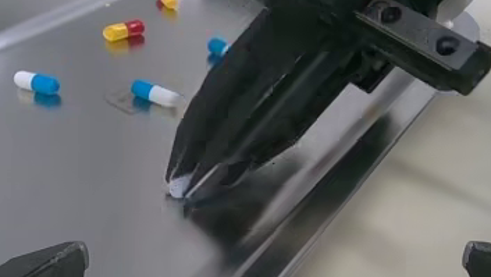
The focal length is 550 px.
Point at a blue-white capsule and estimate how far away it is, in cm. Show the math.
Location: (142, 89)
Edges: (133, 86), (178, 102)
Span in the image = √((178 - 133)² + (102 - 86)²) = 48 px
Physical span ≈ 2.1 cm
Depth = focal length × physical span / span in the image = 550 × 2.1 / 48 = 24.1 cm
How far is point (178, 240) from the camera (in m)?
0.179
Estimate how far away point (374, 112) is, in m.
0.241
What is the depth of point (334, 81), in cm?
17.6
